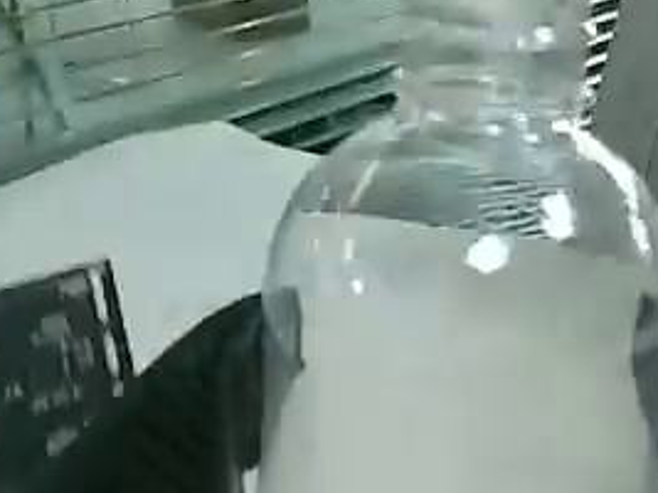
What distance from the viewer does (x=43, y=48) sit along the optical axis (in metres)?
0.86

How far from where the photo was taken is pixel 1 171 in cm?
84.2

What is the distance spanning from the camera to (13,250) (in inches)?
26.04

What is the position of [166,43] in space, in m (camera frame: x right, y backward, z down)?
(-0.133, -0.927, -0.167)

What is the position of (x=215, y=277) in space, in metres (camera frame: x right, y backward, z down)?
(-0.058, -0.591, 0.015)

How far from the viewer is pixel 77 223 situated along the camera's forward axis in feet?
2.24

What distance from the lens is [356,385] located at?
4.52 inches

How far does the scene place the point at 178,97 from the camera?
93.4cm

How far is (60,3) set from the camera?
866mm

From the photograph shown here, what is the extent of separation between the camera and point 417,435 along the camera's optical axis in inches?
4.47

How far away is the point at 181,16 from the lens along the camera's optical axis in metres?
0.94
